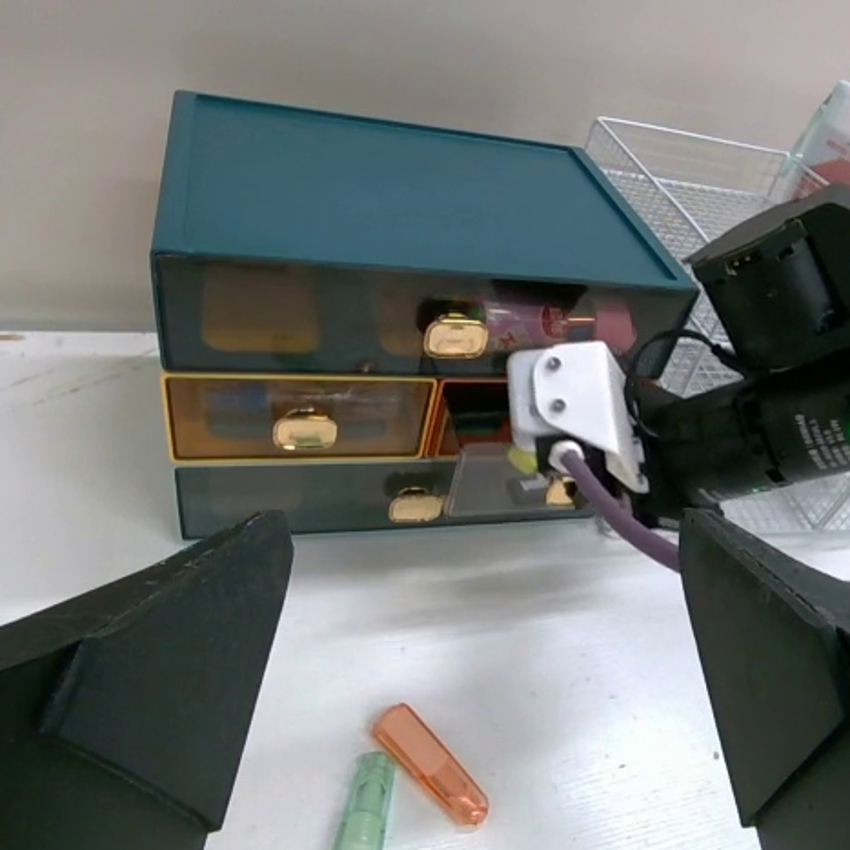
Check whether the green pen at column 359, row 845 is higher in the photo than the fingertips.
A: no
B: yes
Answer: A
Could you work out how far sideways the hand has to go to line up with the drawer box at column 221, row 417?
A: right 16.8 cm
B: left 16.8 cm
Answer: B
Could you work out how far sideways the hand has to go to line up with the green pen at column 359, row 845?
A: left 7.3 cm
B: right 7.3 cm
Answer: A
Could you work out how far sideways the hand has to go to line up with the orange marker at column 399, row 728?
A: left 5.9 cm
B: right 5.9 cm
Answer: A
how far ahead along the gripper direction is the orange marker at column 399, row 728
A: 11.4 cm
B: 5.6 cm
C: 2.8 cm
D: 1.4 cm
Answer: B
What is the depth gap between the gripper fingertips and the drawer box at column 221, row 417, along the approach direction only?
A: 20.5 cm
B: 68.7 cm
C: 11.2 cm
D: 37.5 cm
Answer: A
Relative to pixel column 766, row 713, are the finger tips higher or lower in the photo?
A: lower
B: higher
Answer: B
